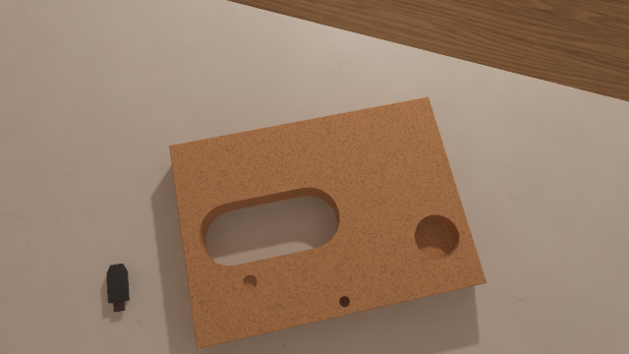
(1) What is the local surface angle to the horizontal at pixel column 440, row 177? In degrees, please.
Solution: 0°
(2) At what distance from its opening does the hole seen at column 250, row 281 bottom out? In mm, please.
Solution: 3 mm
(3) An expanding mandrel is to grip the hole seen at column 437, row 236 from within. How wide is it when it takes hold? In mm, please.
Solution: 34 mm
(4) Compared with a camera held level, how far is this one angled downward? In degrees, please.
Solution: 73°
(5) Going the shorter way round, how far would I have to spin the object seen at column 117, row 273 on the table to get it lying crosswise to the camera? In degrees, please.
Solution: 80°
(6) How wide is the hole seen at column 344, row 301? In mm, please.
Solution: 8 mm
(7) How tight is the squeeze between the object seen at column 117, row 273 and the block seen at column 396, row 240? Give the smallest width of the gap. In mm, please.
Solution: 49 mm
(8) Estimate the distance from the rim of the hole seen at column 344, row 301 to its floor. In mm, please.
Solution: 9 mm
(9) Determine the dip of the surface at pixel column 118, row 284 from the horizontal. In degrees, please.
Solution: 0°
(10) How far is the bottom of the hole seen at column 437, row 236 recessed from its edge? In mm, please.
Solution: 15 mm
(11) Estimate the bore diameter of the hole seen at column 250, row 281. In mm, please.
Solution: 10 mm
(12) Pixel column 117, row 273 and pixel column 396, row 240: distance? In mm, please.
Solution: 210 mm
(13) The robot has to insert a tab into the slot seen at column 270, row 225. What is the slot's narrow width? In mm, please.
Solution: 47 mm
